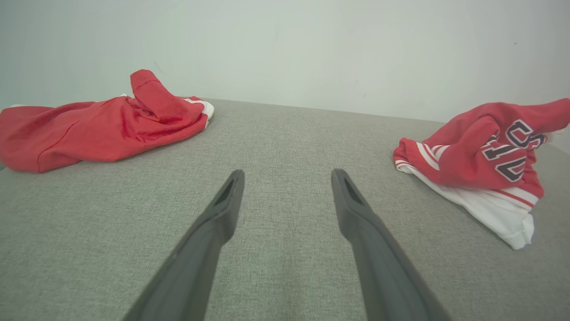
Query: Which object has the greater depth, the point at (134,168) or the point at (475,254)?
Result: The point at (134,168)
Query: Tell me: the point at (280,192) or the point at (431,68), which is nearer the camera?
Result: The point at (280,192)
Query: What depth does the camera see the point at (213,40) at?
Result: Around 58.1 centimetres
Query: How far from the camera would you say the point at (386,50) is?
Result: Around 58.8 centimetres
Query: From this vantage point, how far off is the point at (391,42)?
Result: Around 57.7 centimetres
